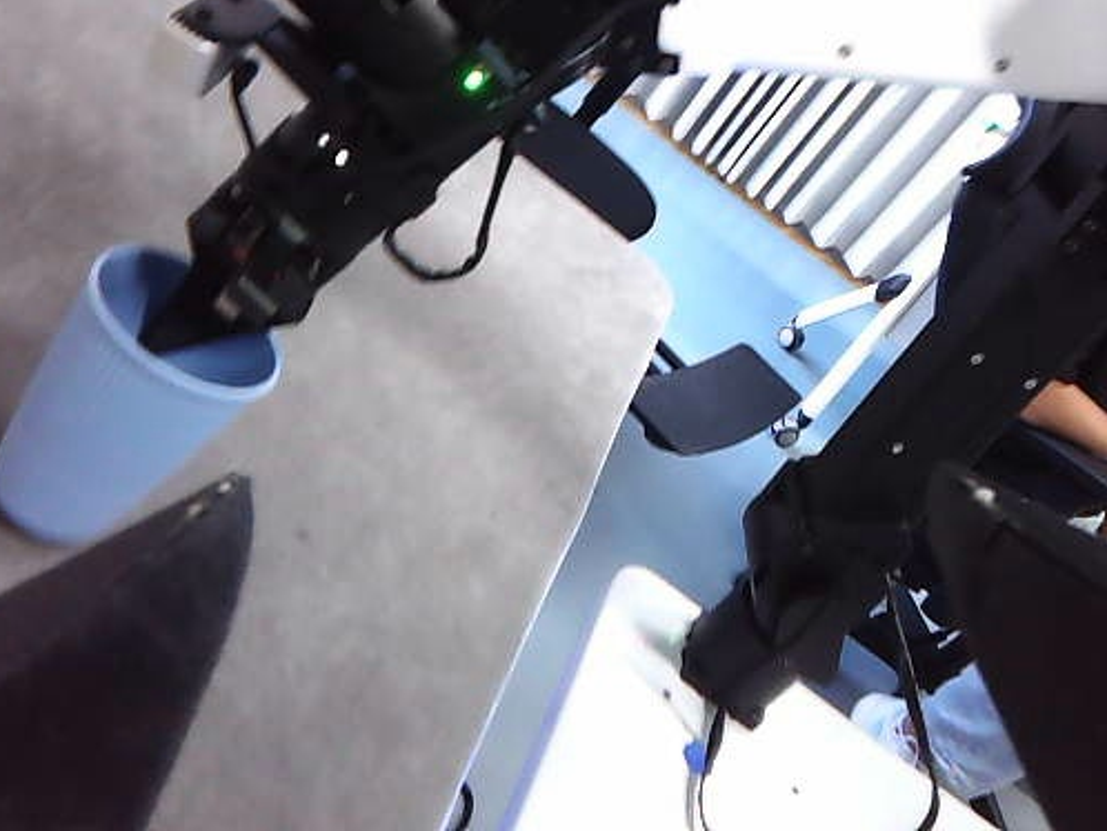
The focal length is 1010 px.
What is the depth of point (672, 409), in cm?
143.4
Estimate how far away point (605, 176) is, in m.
1.801
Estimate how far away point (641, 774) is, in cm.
52.6
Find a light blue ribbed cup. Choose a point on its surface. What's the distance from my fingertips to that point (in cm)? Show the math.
Where the fingertips would meet: pixel (591, 503), depth ~ 13.3 cm
Light blue ribbed cup: pixel (114, 414), depth ~ 38.2 cm
Forward = object depth - fingertip depth = 38.2 - 13.3 = 24.9 cm
Right of the fingertips ~ -18.0 cm
Down from the fingertips ~ 1.6 cm
Total distance = sqrt(forward**2 + right**2 + down**2) = sqrt(24.9**2 + (-18.0)**2 + 1.6**2) = 30.8 cm
